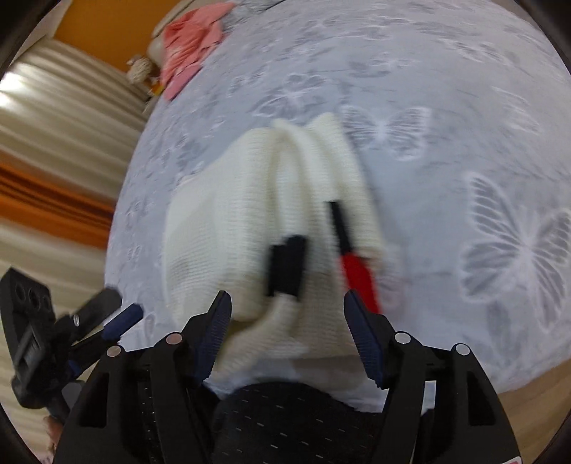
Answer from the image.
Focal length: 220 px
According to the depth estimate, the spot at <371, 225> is 18 cm from the camera.
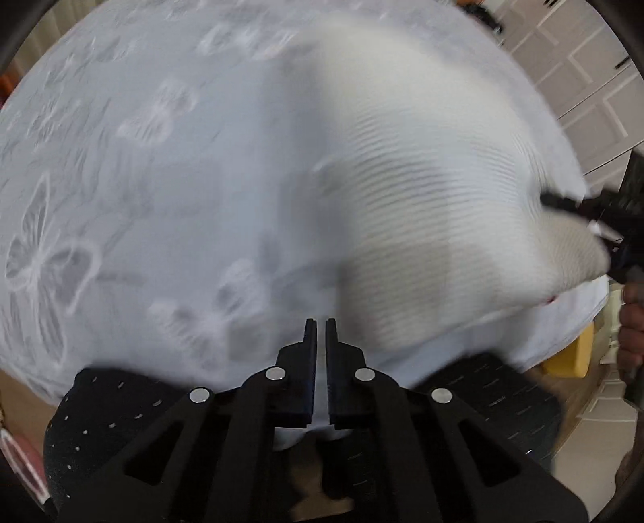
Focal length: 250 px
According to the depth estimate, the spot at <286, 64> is 17 cm from the camera.
